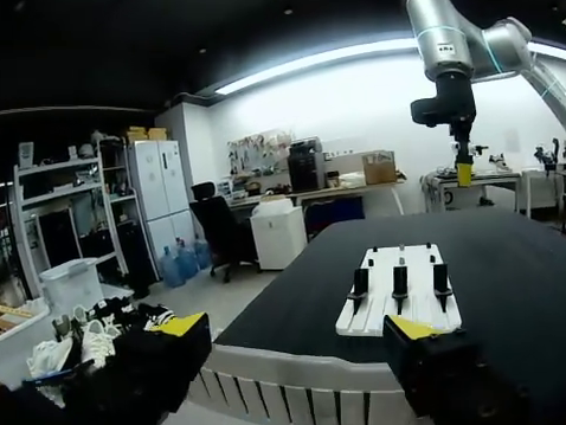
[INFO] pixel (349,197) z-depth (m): 3.11
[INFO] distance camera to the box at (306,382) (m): 0.14
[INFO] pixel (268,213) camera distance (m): 2.52
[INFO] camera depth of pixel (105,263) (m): 2.45
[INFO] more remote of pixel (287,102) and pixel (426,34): pixel (287,102)
